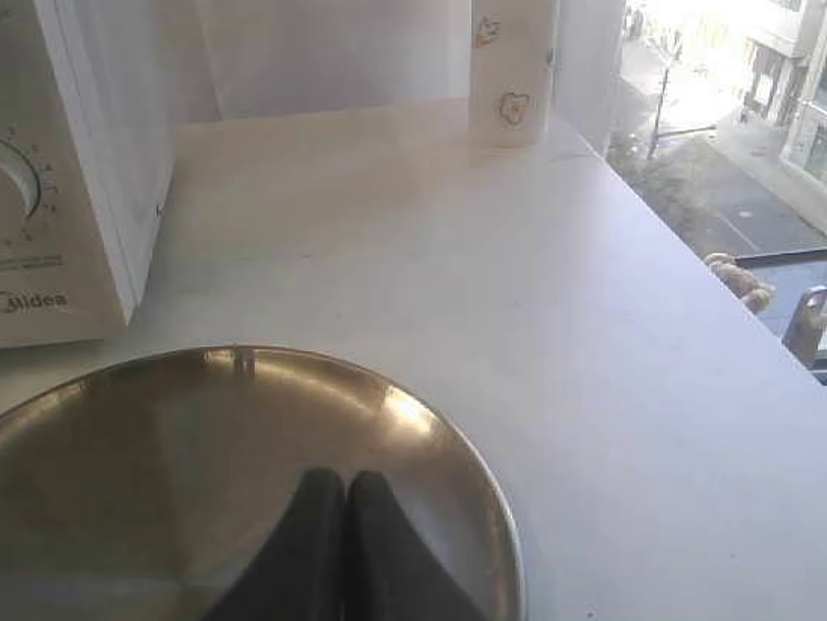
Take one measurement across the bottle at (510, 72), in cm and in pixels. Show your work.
Real span ≈ 6.1 cm
Edges: (471, 72), (552, 74)
Apparent span = sqrt((552 - 471)^2 + (74 - 72)^2) = 81 px
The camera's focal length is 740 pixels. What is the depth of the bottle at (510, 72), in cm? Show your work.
Distance from the camera = focal length * real span / apparent span = 740 * 6.1 / 81 = 55.7 cm
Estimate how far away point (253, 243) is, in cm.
50.2
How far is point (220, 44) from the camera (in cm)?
69.8
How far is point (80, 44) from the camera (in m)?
0.355
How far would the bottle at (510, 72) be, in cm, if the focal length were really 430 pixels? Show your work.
Distance from the camera = focal length * real span / apparent span = 430 * 6.1 / 81 = 32.4 cm
